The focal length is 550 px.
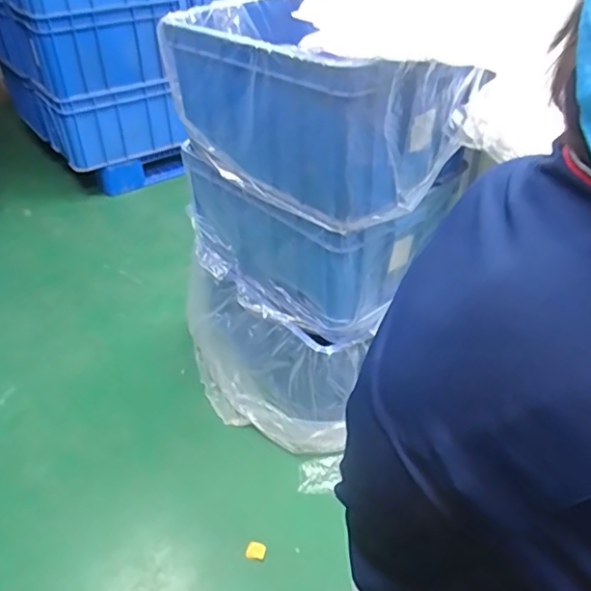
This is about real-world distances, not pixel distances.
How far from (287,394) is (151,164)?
5.518 ft

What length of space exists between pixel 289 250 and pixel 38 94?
1.88 meters

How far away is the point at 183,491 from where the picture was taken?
1358mm

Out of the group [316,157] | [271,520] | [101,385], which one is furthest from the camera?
[101,385]

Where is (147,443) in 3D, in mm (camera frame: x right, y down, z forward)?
(-391, 388, 1456)

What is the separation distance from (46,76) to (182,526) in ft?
6.61

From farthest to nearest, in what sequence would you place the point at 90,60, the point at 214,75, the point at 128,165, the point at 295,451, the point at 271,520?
the point at 128,165, the point at 90,60, the point at 295,451, the point at 271,520, the point at 214,75

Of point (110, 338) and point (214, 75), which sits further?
point (110, 338)

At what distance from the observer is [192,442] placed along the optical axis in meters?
1.45

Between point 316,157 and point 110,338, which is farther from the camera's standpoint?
point 110,338

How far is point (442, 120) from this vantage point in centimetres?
109.9

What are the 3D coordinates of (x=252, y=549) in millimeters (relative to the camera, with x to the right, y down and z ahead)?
(-97, 563, 1234)

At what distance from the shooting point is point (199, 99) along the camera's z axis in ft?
4.05

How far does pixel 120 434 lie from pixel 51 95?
1704mm

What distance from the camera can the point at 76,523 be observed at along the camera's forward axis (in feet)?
4.32

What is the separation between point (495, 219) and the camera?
37.2cm

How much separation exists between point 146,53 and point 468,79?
1768 millimetres

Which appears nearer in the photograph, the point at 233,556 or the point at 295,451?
the point at 233,556

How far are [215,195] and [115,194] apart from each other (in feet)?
4.67

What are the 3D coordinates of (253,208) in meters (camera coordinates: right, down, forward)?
(-0.099, -0.202, 1.285)

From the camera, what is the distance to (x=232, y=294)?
1.50 m

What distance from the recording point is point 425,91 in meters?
1.01

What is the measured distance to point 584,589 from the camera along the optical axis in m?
0.30
